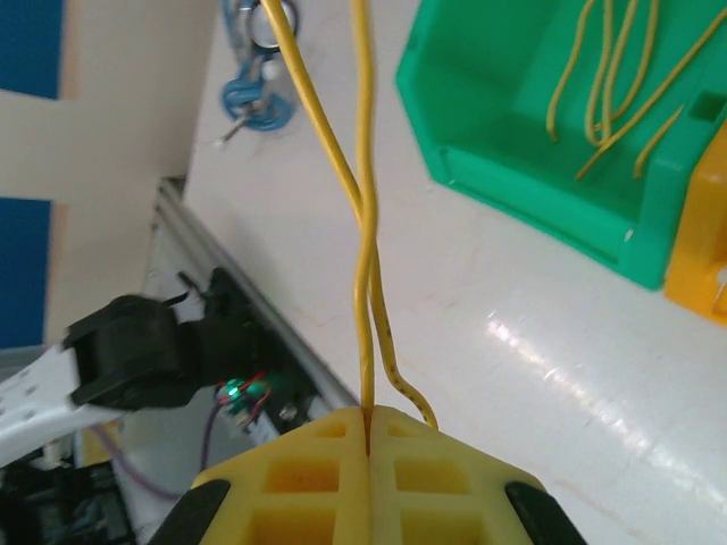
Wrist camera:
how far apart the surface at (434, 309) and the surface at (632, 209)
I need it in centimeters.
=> approx 12.9 centimeters
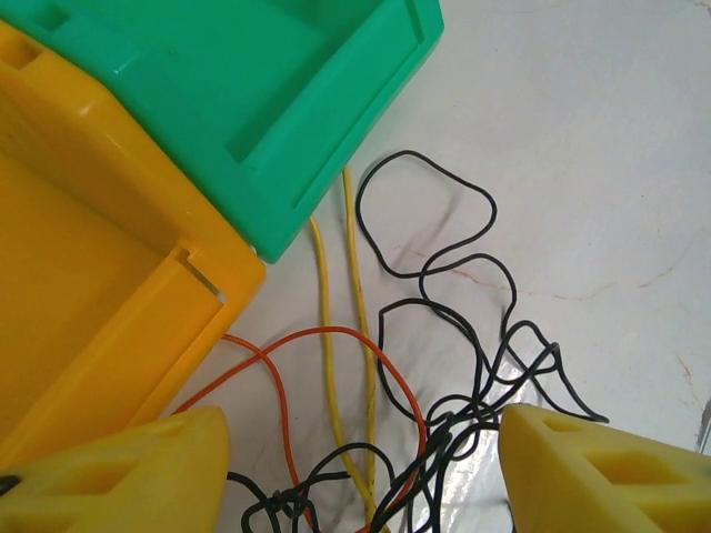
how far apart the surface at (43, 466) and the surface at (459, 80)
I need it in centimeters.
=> approx 20.7 centimeters
